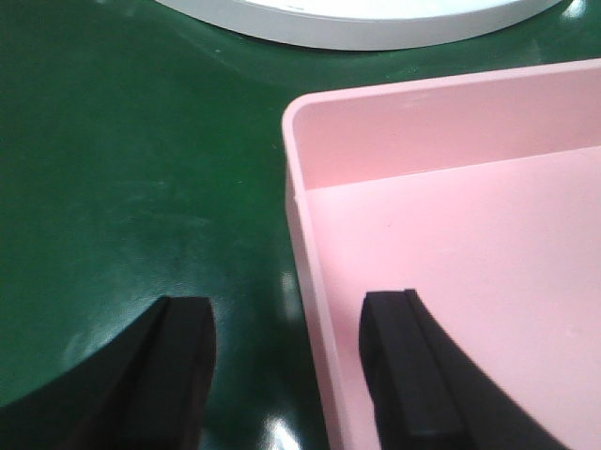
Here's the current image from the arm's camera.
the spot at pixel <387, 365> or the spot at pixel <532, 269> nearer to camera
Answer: spot at pixel <387, 365>
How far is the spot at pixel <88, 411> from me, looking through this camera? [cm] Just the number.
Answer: 6.8
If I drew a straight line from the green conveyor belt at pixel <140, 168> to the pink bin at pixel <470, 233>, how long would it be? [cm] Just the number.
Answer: 21.1
